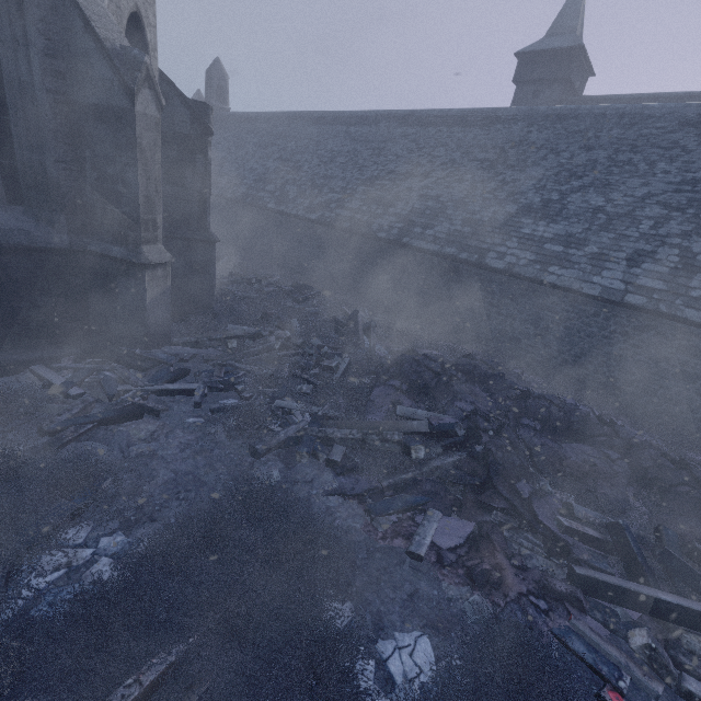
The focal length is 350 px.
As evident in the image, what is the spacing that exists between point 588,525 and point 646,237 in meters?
8.88

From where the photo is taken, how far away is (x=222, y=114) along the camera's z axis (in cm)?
3097

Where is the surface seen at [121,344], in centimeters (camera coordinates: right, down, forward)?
(-458, -12, 700)

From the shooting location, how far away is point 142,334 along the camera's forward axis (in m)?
6.74

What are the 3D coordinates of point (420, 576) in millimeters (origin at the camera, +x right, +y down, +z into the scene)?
(826, 2685, 4160)

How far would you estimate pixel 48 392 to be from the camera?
5.98 m

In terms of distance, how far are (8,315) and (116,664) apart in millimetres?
6059

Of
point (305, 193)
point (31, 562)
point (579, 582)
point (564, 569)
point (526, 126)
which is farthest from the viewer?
point (305, 193)

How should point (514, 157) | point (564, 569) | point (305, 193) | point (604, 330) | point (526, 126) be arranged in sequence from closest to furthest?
point (564, 569)
point (604, 330)
point (514, 157)
point (526, 126)
point (305, 193)

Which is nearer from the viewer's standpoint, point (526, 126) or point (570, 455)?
point (570, 455)

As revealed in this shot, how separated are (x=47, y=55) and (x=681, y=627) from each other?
37.5 feet

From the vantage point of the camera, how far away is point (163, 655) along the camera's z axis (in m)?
2.85

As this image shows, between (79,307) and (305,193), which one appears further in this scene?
(305,193)

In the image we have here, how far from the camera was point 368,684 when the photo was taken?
9.97 ft

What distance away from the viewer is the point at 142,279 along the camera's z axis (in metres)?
6.33

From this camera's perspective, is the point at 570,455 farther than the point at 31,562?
Yes

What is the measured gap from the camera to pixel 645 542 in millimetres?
4965

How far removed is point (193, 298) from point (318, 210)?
8966 millimetres

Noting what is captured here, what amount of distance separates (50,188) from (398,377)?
718 cm

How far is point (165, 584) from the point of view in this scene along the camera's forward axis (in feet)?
10.7

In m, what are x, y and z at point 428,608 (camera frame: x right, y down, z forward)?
(0.85, 2.82, 3.83)

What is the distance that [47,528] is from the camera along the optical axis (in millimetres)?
3607

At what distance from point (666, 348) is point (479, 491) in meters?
7.19
